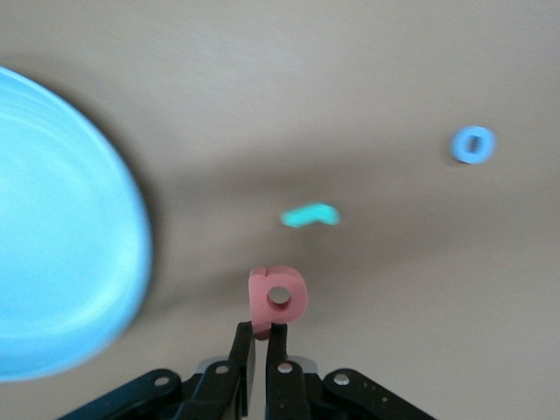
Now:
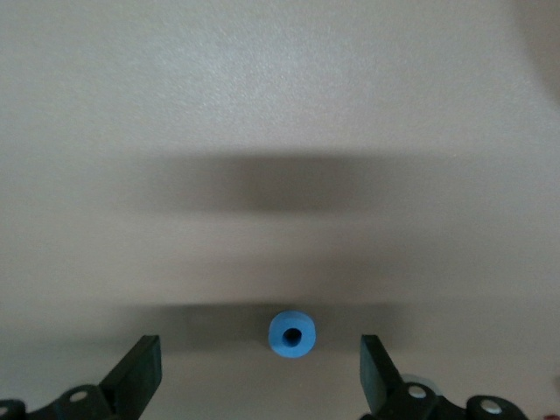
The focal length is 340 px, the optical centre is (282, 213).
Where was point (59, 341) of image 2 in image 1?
[281, 207]
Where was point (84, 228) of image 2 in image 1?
[286, 100]
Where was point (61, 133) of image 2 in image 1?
[256, 23]
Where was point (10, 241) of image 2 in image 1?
[231, 129]
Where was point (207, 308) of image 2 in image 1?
[393, 142]
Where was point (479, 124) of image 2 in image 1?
out of view
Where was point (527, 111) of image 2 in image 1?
out of view
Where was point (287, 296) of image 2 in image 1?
[453, 113]
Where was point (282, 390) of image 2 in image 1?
[463, 200]
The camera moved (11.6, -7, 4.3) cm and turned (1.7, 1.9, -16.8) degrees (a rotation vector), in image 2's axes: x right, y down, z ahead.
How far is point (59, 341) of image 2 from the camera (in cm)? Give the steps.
Same point in image 1: (281, 207)
Lens distortion: small
Corrected for the turn = (281, 207) rotated by (-1.7, -1.9, 16.8) degrees = (270, 215)
Parallax in x = 270 - 59 = 211 px
Pixels from centre = 270 - 282 = -12 px
Depth = (focal length * move right - pixels from centre * move ahead) / parallax = (340 * 11.6 - (-12) * 4.3) / 211 = (3944 - (-51.6)) / 211 = 3995.6 / 211 = 18.9 cm
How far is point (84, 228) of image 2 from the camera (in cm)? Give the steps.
Same point in image 1: (286, 100)
Lens distortion: small
Corrected for the turn = (286, 100) rotated by (-1.7, -1.9, 16.8) degrees = (306, 115)
Parallax in x = 306 - 84 = 222 px
Pixels from centre = 306 - 282 = 24 px
Depth = (focal length * move right - pixels from centre * move ahead) / parallax = (340 * 11.6 - 24 * 4.3) / 222 = (3944 - 103.2) / 222 = 3840.8 / 222 = 17.3 cm
